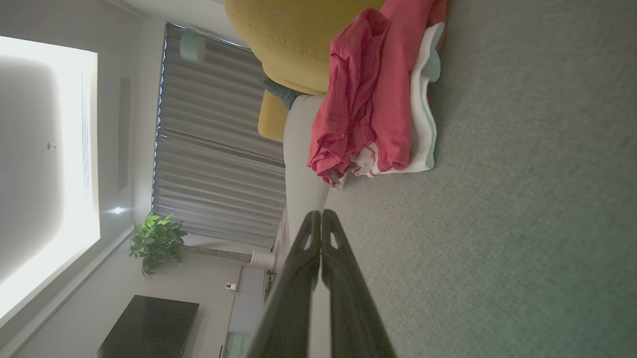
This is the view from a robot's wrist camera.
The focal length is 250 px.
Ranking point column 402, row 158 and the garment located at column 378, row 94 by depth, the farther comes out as the garment located at column 378, row 94.
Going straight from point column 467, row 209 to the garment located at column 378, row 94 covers 14 centimetres.
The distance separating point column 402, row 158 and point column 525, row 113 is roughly 8 centimetres.
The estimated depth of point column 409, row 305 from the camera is 18 centimetres.
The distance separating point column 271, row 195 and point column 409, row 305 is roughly 405 centimetres.
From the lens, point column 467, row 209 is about 15 centimetres away.
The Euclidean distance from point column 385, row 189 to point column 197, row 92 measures 395 centimetres.
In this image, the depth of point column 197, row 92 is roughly 343 centimetres.
